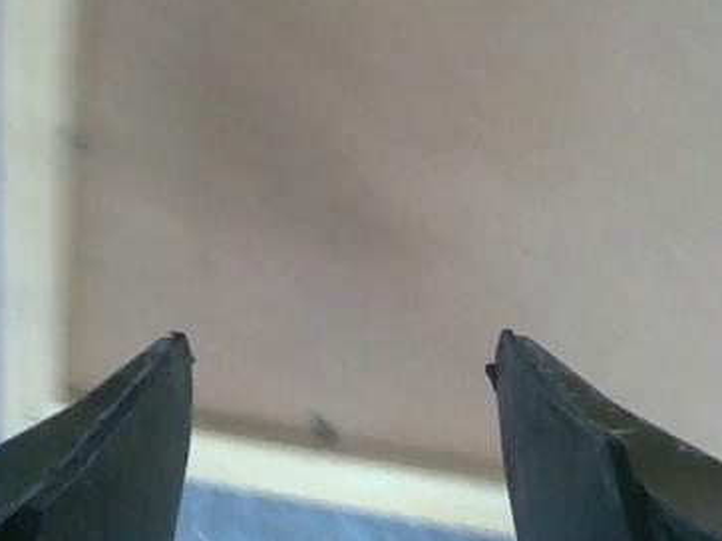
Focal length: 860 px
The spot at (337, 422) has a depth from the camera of 8.8 in.
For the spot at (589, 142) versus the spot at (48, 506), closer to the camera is the spot at (48, 506).
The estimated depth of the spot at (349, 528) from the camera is 9.5 in.
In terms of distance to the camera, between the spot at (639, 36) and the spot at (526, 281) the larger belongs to the spot at (526, 281).
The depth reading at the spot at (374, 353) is 8.4 in.
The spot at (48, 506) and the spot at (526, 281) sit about 5.6 in from each other.
